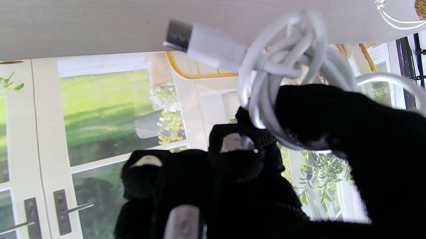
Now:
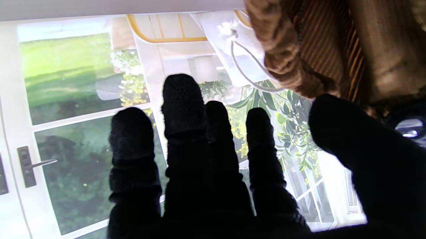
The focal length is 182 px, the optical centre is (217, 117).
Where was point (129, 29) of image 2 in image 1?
[167, 65]
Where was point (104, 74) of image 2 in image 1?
[143, 111]
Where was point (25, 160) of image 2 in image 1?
[61, 205]
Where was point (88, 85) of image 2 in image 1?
[127, 123]
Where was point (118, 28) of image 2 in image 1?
[157, 63]
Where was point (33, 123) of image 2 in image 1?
[71, 164]
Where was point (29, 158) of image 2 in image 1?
[65, 202]
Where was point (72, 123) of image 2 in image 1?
[110, 164]
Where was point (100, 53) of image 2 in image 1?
[139, 90]
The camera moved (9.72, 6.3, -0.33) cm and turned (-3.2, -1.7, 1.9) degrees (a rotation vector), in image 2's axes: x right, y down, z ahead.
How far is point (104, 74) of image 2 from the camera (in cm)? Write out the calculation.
In image 1: (143, 111)
Lens distortion: small
Corrected for the turn = (143, 111) rotated by (3.2, 1.7, -1.9) degrees = (149, 103)
Disparity in x = 149 − 104 = 45 px
Pixels from centre = 149 − 217 = -68 px
Depth = (focal length × move right − pixels from centre × move ahead) / disparity = (182 × 9.72 − (-68) × (-0.33)) / 45 = (1769.04 − 22.44) / 45 = 1746.6 / 45 = 38.8 cm
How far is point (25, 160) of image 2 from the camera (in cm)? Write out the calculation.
In image 1: (61, 205)
Lens distortion: small
Corrected for the turn = (61, 205) rotated by (3.2, 1.7, -1.9) degrees = (77, 196)
Disparity in x = 77 − 25 = 52 px
Pixels from centre = 77 − 217 = -140 px
Depth = (focal length × move right − pixels from centre × move ahead) / disparity = (182 × 9.72 − (-140) × (-0.33)) / 52 = (1769.04 − 46.2) / 52 = 1722.84 / 52 = 33.1 cm
